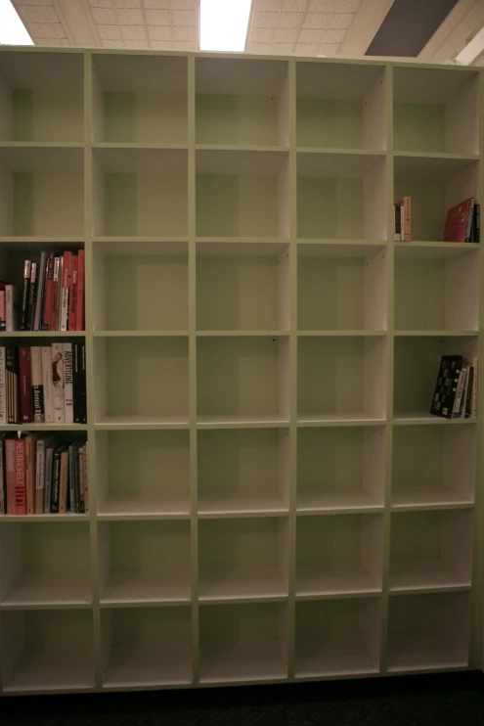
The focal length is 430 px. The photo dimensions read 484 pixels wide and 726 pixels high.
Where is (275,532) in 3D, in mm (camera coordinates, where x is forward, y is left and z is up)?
(2194, -170, -870)

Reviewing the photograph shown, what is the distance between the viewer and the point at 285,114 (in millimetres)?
1956

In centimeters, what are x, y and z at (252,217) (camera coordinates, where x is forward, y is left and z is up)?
(216, -5, 73)

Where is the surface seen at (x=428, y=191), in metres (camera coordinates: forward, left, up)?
(2.23, -0.96, 0.88)

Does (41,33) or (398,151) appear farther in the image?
(41,33)

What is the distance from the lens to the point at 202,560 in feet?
7.09

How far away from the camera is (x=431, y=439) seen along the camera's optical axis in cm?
224

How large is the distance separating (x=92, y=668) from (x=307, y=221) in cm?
238

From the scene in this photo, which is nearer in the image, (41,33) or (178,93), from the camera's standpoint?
(178,93)

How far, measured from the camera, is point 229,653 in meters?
2.09

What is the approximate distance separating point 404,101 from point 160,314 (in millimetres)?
1637

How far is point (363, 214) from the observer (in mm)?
2206

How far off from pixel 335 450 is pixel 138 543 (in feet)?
3.62

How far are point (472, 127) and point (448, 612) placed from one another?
2.35 metres

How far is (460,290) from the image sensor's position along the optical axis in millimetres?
2116

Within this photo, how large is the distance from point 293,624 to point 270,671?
261 millimetres

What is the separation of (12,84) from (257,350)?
171cm

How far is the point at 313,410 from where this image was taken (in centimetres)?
219

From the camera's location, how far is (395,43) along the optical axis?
2483mm

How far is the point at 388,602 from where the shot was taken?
2.11 m
